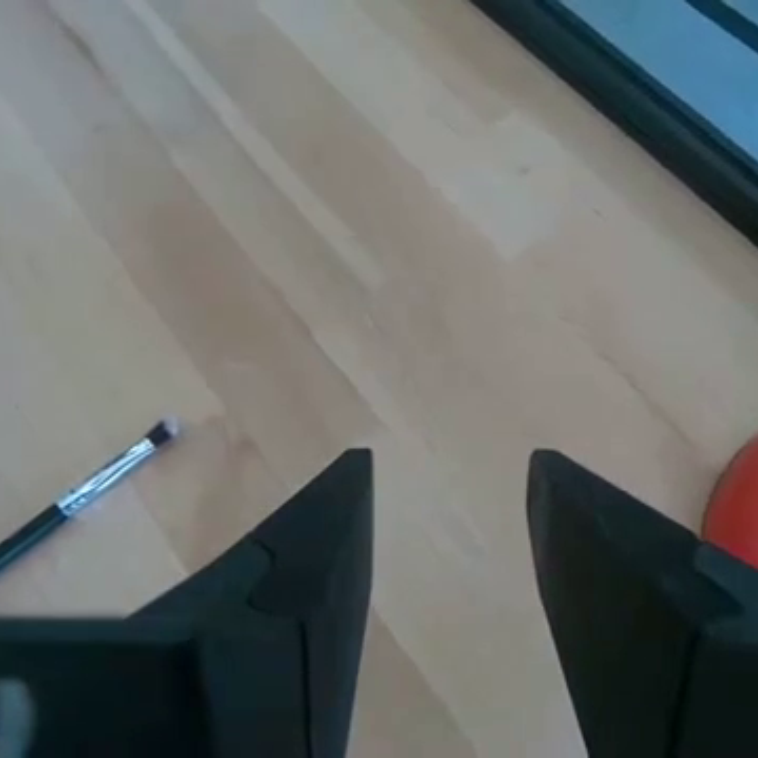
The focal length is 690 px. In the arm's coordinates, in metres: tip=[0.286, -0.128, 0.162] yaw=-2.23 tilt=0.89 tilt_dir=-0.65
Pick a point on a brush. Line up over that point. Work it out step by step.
Brush: pixel (66, 516)
Spot straight below the gripper: (424, 657)
Gap right in the picture ≈ -0.137 m
Gap up in the picture ≈ 0.048 m
Picture right, in the arm's axes = (cos(yaw), sin(yaw)) = (cos(-2.23), sin(-2.23)) = (-0.612, -0.790)
Picture up, in the arm's axes = (-sin(yaw), cos(yaw)) = (0.790, -0.612)
Move = gap right · picture right + gap up · picture up = -0.137 · (-0.612, -0.790) + 0.048 · (0.790, -0.612) = (0.122, 0.079) m
Goal = tip + move = (0.286, -0.128) + (0.122, 0.079) = (0.408, -0.049) m
Length of the move = √(0.122² + 0.079²) = 0.145 m
Lined up before moving (within 0.02 m)? 0.145 ≥ 0.02, so no
